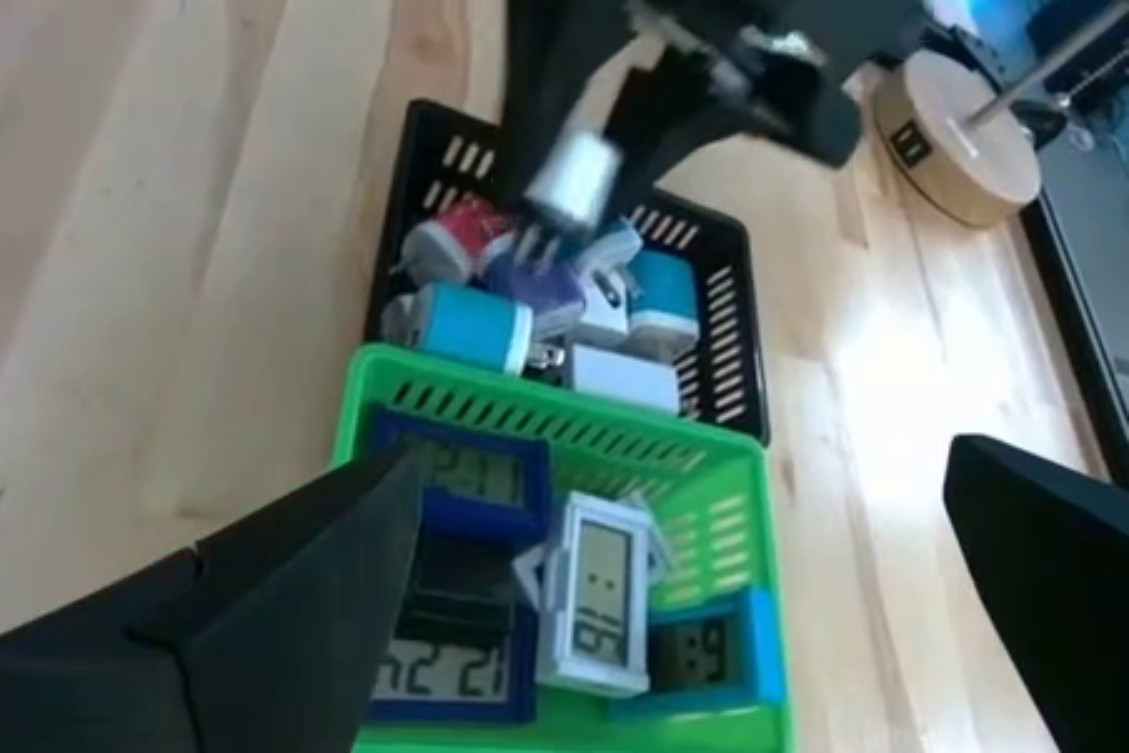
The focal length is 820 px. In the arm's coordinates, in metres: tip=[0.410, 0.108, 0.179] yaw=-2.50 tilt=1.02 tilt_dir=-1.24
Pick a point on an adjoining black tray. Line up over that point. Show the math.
Adjoining black tray: at (446, 158)
Spot straight below the gripper: (401, 701)
Gap right in the image ≈ -0.019 m (measured parallel to the ground, though from here the point appears right of the landing spot)
Gap up in the image ≈ 0.195 m
Image right, in the arm's axes = (cos(yaw), sin(yaw)) = (cos(-2.50), sin(-2.50)) = (-0.801, -0.598)
Image up, in the arm's axes = (-sin(yaw), cos(yaw)) = (0.598, -0.801)
Move = gap right × image right + gap up × image up = -0.019 × (-0.801, -0.598) + 0.195 × (0.598, -0.801) = (0.132, -0.145) m
Target = tip + move = (0.410, 0.108) + (0.132, -0.145) = (0.542, -0.037) m
Distance to move = √(0.132² + (-0.145)²) = 0.196 m
Lined up before moving (within 0.02 m)? 0.196 ≥ 0.02, so no
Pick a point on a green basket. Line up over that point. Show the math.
Green basket: at (624, 449)
Spot straight below the gripper: (401, 701)
Gap right in the image ≈ 0.061 m
Gap up in the image ≈ 0.087 m
Image right, in the arm's axes = (cos(yaw), sin(yaw)) = (cos(-2.50), sin(-2.50)) = (-0.801, -0.598)
Image up, in the arm's axes = (-sin(yaw), cos(yaw)) = (0.598, -0.801)
Move = gap right × image right + gap up × image up = 0.061 × (-0.801, -0.598) + 0.087 × (0.598, -0.801) = (0.003, -0.106) m
Target = tip + move = (0.410, 0.108) + (0.003, -0.106) = (0.413, 0.002) m
Distance to move = √(0.003² + (-0.106)²) = 0.106 m
Lined up before moving (within 0.02 m)? 0.106 ≥ 0.02, so no
